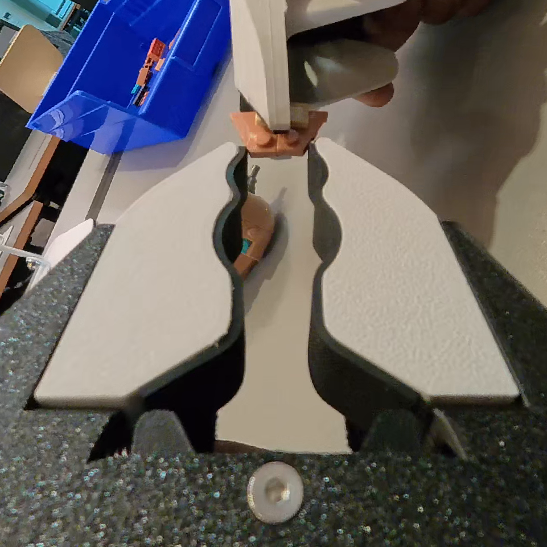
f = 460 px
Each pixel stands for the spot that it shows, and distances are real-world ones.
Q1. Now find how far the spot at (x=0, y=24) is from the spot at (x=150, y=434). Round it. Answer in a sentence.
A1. The segment joining the spot at (x=150, y=434) and the spot at (x=0, y=24) has a length of 308 cm.

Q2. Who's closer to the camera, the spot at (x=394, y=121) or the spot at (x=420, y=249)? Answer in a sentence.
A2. Between the spot at (x=394, y=121) and the spot at (x=420, y=249), the one closer to the camera is the spot at (x=420, y=249).

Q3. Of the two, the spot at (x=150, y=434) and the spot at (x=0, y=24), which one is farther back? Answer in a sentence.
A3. As for the spot at (x=150, y=434) and the spot at (x=0, y=24), the farther away is the spot at (x=0, y=24).

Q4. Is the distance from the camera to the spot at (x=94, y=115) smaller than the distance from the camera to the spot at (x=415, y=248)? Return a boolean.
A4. False

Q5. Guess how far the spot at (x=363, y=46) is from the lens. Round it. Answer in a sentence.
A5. The depth of the spot at (x=363, y=46) is 16 cm.

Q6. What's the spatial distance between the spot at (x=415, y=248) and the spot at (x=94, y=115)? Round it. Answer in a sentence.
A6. The 3D distance between the spot at (x=415, y=248) and the spot at (x=94, y=115) comes to 42 cm.

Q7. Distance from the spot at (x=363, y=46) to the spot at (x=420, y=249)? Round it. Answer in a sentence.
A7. The vector from the spot at (x=420, y=249) to the spot at (x=363, y=46) has a length of 11 cm.

